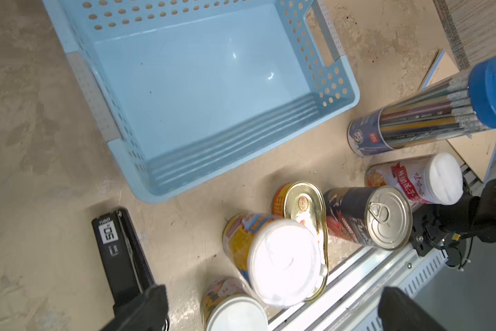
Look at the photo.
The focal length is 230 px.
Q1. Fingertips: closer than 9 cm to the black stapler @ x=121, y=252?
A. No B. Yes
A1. A

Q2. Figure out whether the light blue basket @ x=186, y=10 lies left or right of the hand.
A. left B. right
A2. A

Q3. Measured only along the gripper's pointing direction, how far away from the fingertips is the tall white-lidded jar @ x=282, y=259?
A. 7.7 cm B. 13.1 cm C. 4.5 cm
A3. A

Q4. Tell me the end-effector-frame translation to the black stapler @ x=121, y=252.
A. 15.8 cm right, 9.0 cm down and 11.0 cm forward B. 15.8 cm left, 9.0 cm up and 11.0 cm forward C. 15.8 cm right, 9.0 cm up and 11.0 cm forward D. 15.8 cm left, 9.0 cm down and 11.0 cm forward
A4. D

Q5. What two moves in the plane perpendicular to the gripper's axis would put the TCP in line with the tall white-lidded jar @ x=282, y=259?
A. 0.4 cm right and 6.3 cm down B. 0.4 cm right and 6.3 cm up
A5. A

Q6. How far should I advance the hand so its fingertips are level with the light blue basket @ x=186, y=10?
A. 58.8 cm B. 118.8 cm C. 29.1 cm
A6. C

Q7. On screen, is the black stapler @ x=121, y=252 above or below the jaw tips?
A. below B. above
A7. B

